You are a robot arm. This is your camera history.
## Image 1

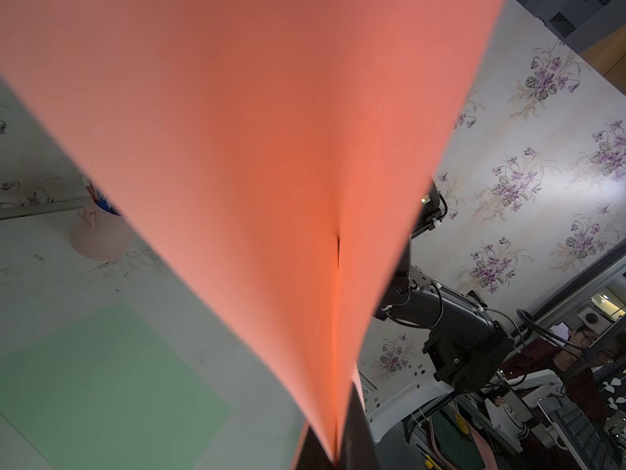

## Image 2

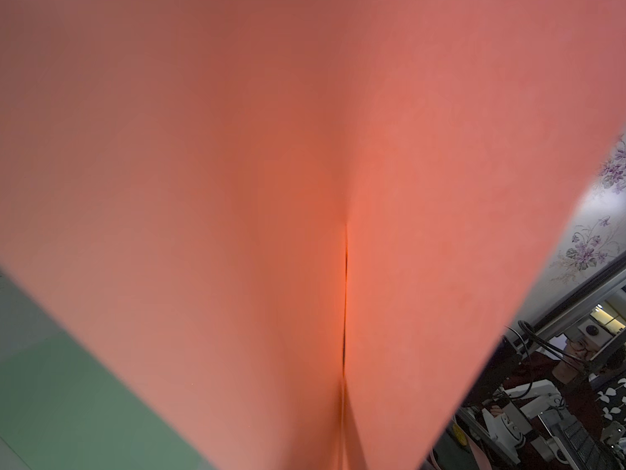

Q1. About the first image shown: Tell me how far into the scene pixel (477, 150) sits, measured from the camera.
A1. ~65.8 cm

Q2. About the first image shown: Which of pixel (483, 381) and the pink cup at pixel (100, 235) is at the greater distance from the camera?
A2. The pink cup at pixel (100, 235)

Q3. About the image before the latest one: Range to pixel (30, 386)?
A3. ~42.8 cm

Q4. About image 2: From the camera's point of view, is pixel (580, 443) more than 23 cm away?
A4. Yes

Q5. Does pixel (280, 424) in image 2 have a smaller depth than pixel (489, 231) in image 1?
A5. Yes

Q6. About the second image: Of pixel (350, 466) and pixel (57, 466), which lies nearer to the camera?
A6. Pixel (350, 466)

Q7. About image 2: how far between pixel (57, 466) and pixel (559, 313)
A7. ~96.7 cm

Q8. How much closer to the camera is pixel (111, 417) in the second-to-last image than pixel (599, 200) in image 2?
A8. 13.4 cm

